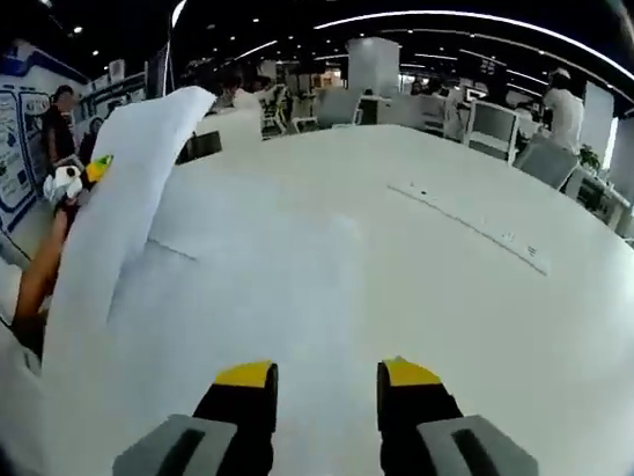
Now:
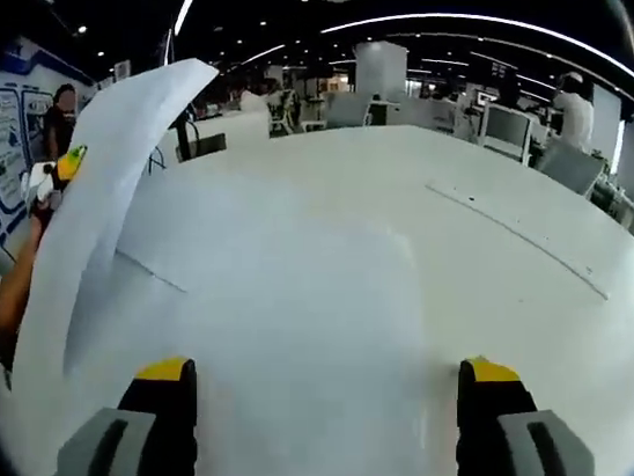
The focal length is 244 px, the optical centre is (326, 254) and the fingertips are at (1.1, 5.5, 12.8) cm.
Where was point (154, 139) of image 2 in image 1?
[172, 158]
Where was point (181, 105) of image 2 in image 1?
[190, 128]
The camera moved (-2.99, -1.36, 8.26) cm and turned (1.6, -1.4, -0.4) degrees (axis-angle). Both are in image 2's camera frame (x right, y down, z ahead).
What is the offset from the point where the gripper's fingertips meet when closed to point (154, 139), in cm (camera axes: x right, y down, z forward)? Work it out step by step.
Match in image 1: (172, 158)
Lens distortion: too large to triangulate
Depth by eye: about 16.1 cm
Right of the camera: about -15.6 cm
Down from the camera: about -10.4 cm
From the fingertips = (right, down, depth) - fingertips = (-15.6, -10.4, 16.1) - (1.1, 5.5, 12.8) = (-16.7, -15.9, 3.3) cm
Between the fingers? no
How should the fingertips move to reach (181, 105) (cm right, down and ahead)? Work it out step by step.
Match in image 1: (190, 128)
Lens distortion: too large to triangulate
Depth by eye: about 17.6 cm
Right of the camera: about -14.4 cm
Down from the camera: about -14.7 cm
From the fingertips = (right, down, depth) - fingertips = (-14.4, -14.7, 17.6) - (1.1, 5.5, 12.8) = (-15.5, -20.2, 4.8) cm
Between the fingers? no
